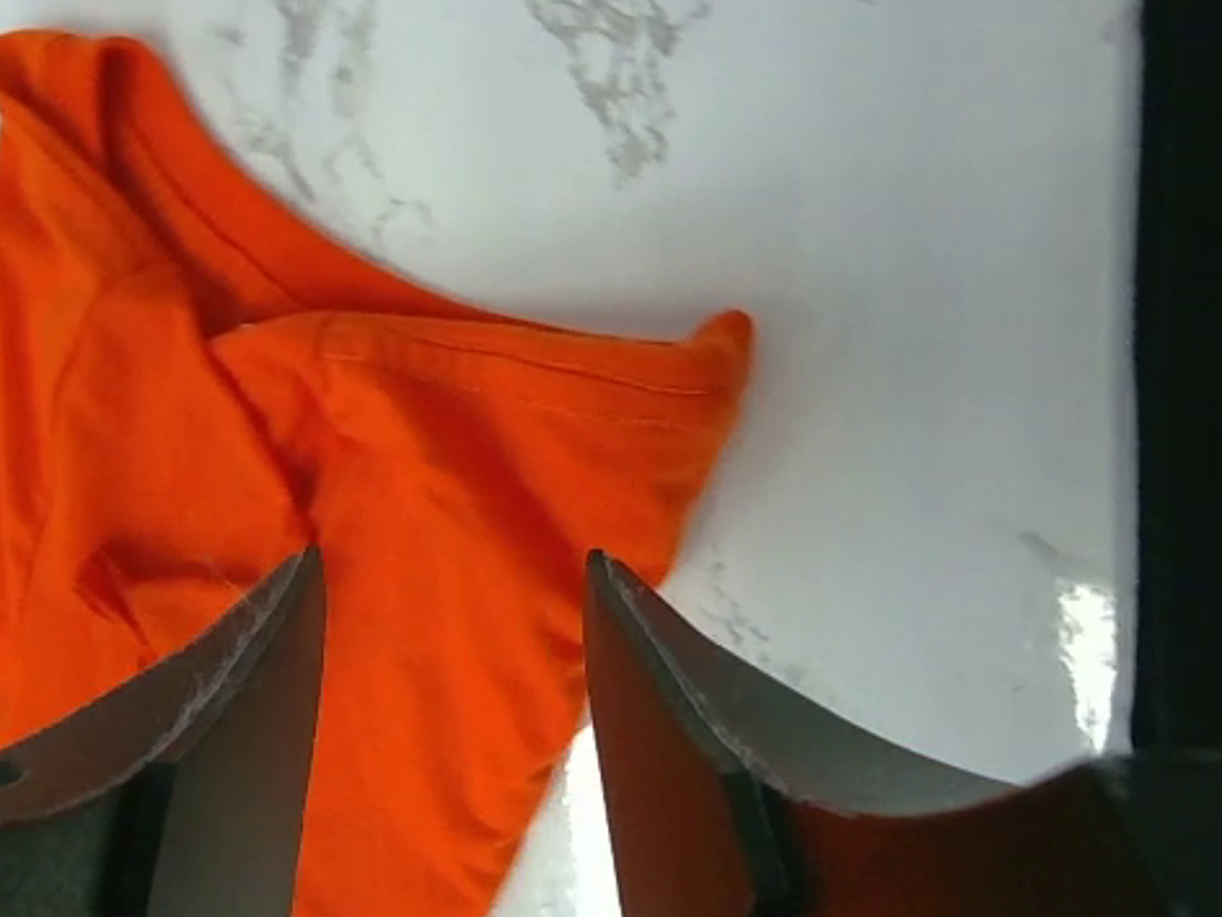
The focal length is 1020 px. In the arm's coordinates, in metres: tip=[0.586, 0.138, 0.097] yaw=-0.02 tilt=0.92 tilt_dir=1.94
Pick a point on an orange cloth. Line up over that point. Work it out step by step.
Orange cloth: pixel (185, 392)
Where the gripper would land: (585, 533)
Gap right in the picture ≈ -0.103 m
Gap up in the picture ≈ 0.029 m
Picture right, in the arm's axes = (cos(yaw), sin(yaw)) = (cos(-0.02), sin(-0.02)) = (1.000, -0.020)
Picture up, in the arm's axes = (-sin(yaw), cos(yaw)) = (0.020, 1.000)
Move = gap right × picture right + gap up × picture up = -0.103 × (1.000, -0.020) + 0.029 × (0.020, 1.000) = (-0.102, 0.031) m
New position = tip + move = (0.586, 0.138) + (-0.102, 0.031) = (0.484, 0.169) m
Distance to move = √((-0.102)² + 0.031²) = 0.107 m
Lined up to begin with (within 0.02 m)? 0.107 ≥ 0.02, so no
